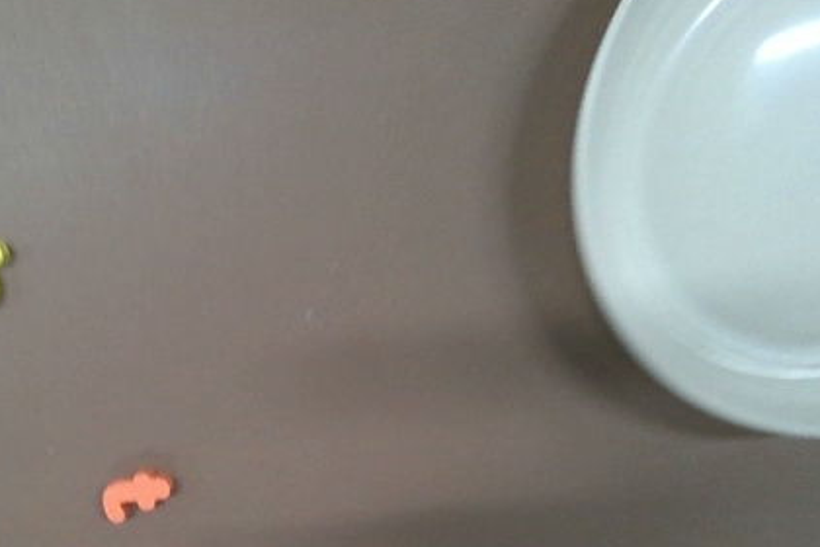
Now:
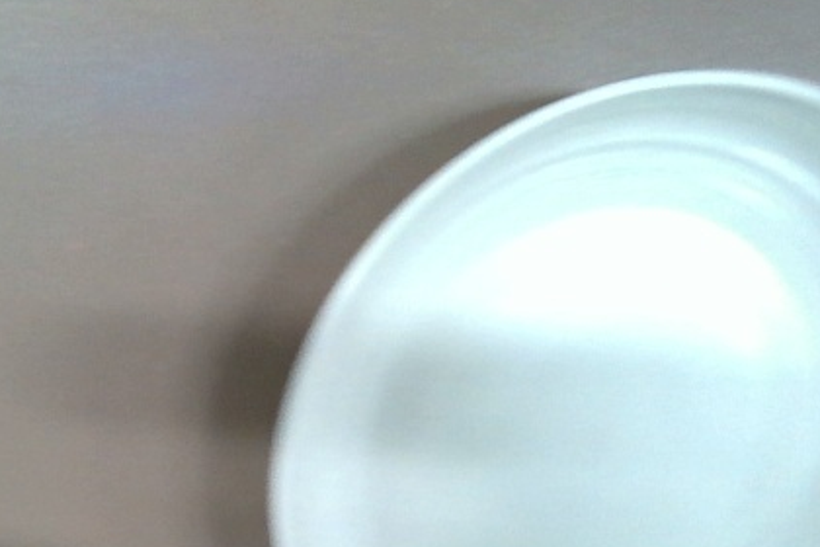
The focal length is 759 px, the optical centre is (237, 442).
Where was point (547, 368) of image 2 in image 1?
[767, 90]
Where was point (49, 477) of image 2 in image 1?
[390, 299]
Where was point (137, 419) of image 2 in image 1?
[444, 236]
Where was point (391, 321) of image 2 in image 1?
[623, 91]
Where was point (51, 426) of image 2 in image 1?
[384, 260]
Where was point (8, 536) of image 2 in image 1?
[369, 352]
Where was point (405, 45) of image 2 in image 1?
out of view
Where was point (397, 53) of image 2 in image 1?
out of view
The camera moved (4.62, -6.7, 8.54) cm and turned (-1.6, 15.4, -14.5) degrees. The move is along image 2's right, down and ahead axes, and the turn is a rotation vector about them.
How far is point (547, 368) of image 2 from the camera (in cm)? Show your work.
Match in image 1: (767, 90)
Lens distortion: small
With the camera's turn undone = (767, 90) rotated by (1.6, -15.4, 14.5) degrees = (572, 218)
Shift in y = 218 - 368 = -150 px
Pixels from centre = 218 - 442 = -224 px
Depth = (focal length × move down - pixels from centre × move ahead) / shift = (759 × (-6.7) - (-224) × 8.54) / (-150) = (-5085.3 - (-1912.96)) / (-150) = -3172.34 / (-150) = 21.1 cm
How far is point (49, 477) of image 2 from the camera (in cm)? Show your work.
Match in image 1: (390, 299)
Lens distortion: small
With the camera's turn undone = (390, 299) rotated by (1.6, -15.4, 14.5) degrees = (219, 297)
Shift in y = 297 - 477 = -180 px
Pixels from centre = 297 - 442 = -145 px
Depth = (focal length × move down - pixels from centre × move ahead) / shift = (759 × (-6.7) - (-145) × 8.54) / (-180) = (-5085.3 - (-1238.3)) / (-180) = -3847 / (-180) = 21.4 cm
